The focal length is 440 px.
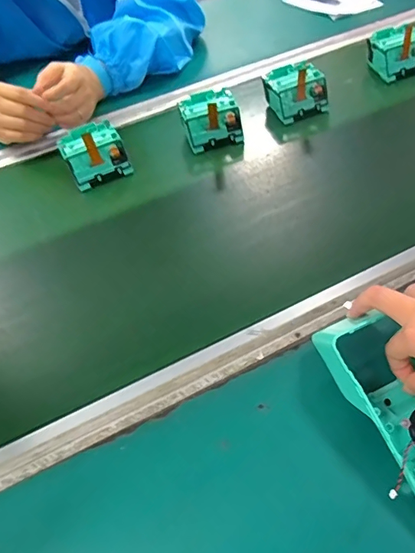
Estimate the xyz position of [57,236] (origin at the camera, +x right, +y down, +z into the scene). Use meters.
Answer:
(-0.177, -0.044, 0.561)

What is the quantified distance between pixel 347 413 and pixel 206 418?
0.117m

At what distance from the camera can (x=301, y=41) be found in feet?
2.743

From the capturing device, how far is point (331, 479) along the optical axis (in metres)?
0.315

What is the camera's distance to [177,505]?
327 millimetres

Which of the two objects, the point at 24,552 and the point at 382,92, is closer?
the point at 24,552

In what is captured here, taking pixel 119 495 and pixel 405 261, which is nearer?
pixel 119 495

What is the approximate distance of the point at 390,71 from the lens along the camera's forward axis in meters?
0.664

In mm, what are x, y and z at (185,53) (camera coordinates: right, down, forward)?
(-30, -358, 768)

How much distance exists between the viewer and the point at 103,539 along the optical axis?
317 millimetres

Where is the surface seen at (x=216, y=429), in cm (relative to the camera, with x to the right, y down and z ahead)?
(0.8, 12.8, 35.7)

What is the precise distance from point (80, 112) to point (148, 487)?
0.524 meters

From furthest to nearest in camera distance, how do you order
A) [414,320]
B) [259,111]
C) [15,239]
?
1. [259,111]
2. [15,239]
3. [414,320]

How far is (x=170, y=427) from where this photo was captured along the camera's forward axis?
364 mm

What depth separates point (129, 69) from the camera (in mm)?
716

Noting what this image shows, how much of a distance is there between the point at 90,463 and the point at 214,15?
0.954 m

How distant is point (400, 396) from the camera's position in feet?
1.093

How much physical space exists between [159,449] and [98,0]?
73.9cm

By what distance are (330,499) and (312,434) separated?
0.165 ft

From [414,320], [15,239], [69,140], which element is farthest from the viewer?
[69,140]

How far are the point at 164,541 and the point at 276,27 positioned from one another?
897 millimetres

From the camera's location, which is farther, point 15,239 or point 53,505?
point 15,239

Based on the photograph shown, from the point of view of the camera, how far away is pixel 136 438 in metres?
0.361
